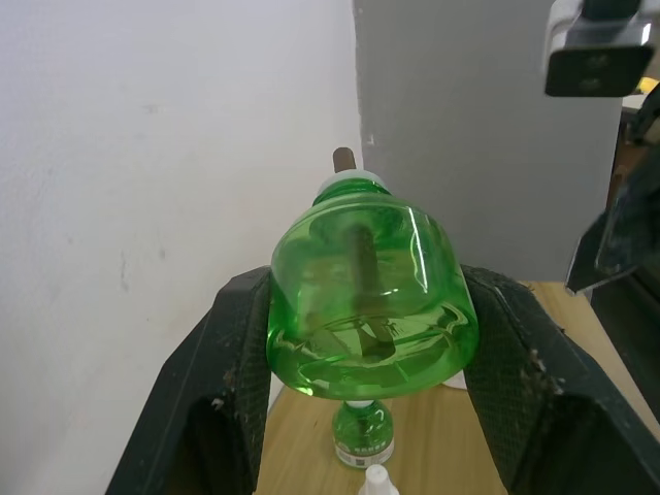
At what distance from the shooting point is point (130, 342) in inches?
8.44

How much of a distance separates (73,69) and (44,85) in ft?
0.054

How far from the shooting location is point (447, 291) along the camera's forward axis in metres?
0.076

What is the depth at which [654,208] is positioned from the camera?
0.433 ft

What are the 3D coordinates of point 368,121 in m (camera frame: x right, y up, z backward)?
(0.062, 0.181, -0.597)

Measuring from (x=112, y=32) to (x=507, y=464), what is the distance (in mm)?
224

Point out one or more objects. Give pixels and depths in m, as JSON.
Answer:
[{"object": "bottle", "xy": [371, 300], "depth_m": 0.075}]

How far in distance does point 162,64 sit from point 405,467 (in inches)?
11.43

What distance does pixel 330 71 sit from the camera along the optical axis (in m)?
0.483

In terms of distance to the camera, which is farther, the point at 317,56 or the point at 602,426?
the point at 317,56

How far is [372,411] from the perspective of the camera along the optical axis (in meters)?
0.266

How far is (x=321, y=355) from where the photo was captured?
3.08 inches

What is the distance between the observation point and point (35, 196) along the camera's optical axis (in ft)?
0.534

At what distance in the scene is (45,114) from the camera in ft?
0.535

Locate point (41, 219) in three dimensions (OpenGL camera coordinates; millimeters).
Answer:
(-115, 11, -166)

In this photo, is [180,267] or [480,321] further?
[180,267]
